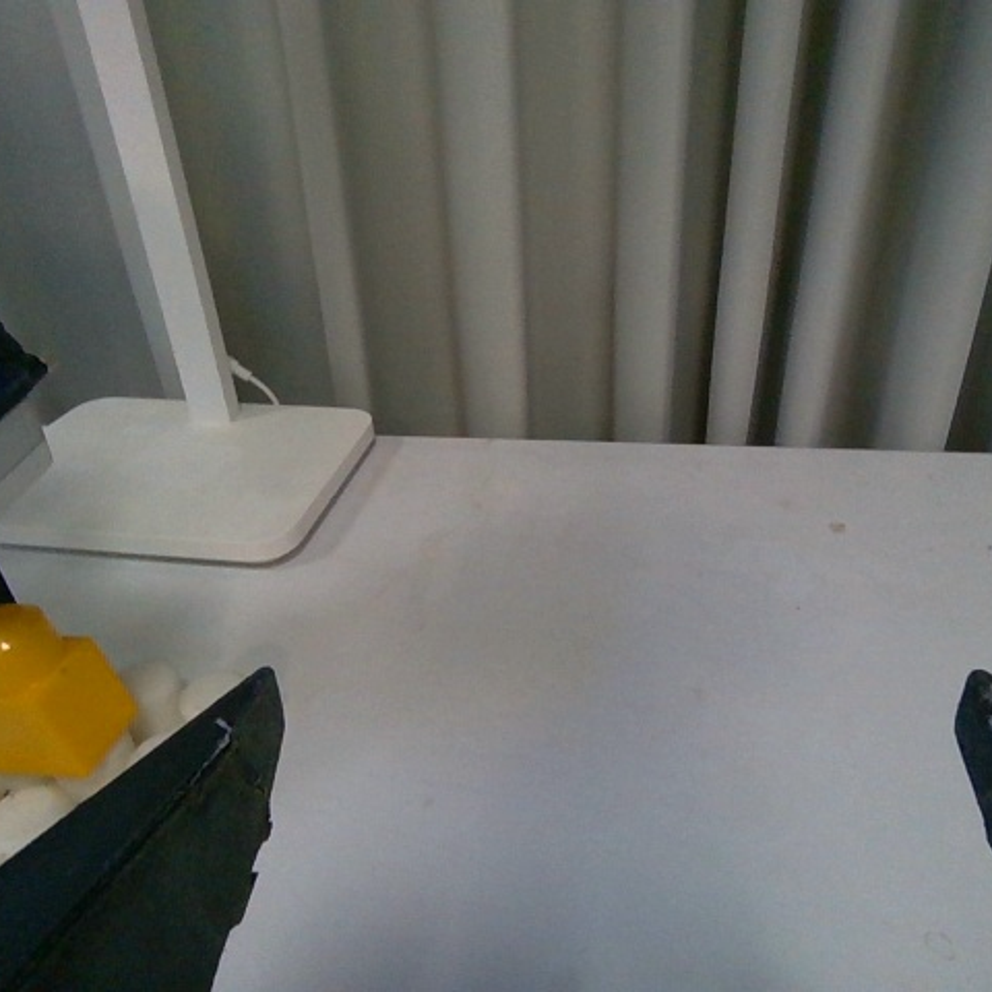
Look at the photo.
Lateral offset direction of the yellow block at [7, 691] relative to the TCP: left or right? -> left
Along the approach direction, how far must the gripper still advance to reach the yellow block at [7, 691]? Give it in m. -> 0.108
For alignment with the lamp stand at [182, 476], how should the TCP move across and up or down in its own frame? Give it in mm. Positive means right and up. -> -209, -149
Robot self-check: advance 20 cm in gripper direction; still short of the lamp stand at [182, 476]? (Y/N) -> Y.
